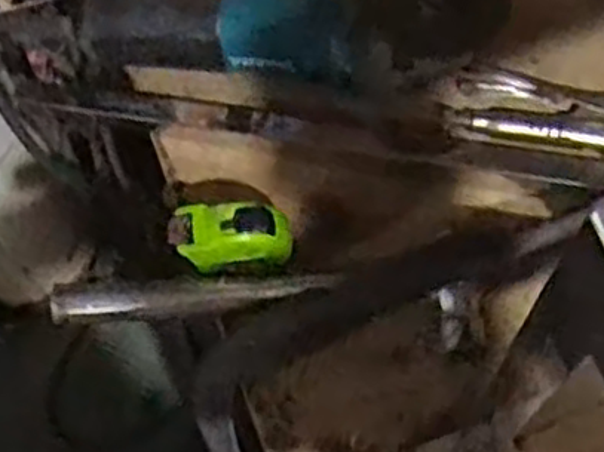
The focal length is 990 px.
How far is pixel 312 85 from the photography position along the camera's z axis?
67.7 centimetres

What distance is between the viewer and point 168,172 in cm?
69.3

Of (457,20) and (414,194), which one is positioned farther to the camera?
(414,194)

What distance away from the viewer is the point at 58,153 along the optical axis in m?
1.074

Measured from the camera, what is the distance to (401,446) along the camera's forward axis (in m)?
0.615

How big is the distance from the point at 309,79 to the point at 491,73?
131 millimetres

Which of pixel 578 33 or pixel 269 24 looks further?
pixel 578 33

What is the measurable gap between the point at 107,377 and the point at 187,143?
826mm

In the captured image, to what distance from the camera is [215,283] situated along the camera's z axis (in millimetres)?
638

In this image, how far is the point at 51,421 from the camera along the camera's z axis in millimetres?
1448

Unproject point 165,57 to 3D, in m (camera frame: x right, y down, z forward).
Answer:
(-0.095, -0.117, 0.693)

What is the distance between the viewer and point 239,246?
0.611 metres

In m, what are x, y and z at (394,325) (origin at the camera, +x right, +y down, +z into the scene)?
(0.059, 0.064, 0.639)

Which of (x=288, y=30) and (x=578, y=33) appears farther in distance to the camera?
(x=578, y=33)

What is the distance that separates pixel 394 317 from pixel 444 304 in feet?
0.111

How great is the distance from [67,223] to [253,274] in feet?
2.520

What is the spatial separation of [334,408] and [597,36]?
325 mm

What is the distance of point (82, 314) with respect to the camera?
643mm

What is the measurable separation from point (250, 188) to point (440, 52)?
158 mm

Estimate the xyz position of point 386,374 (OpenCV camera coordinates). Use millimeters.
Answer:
(54, 95, 631)

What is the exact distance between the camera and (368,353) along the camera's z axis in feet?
2.087
